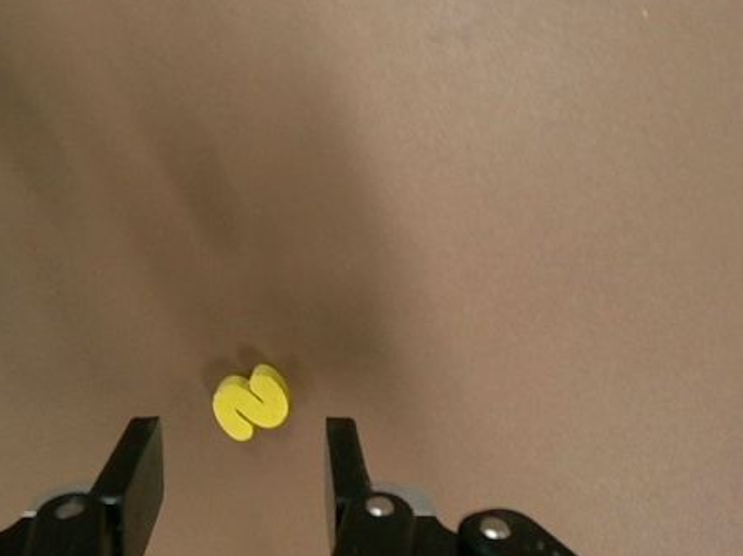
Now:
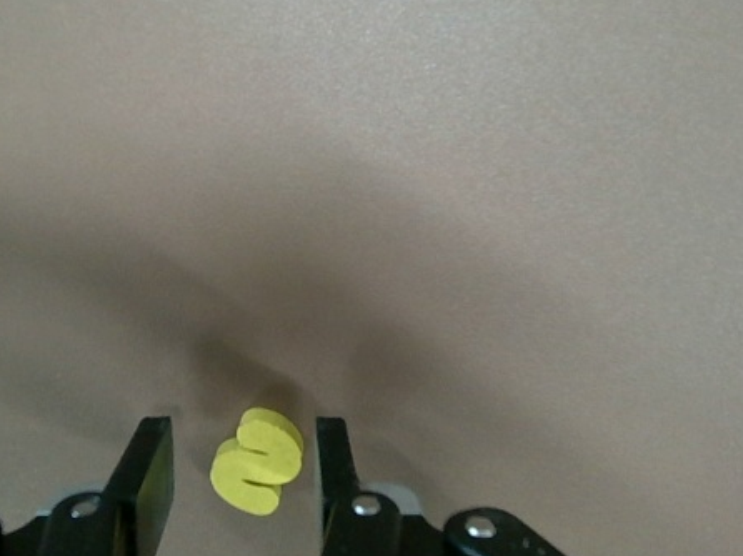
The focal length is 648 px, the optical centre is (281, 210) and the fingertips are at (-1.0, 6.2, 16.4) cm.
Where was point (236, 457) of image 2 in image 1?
[238, 396]
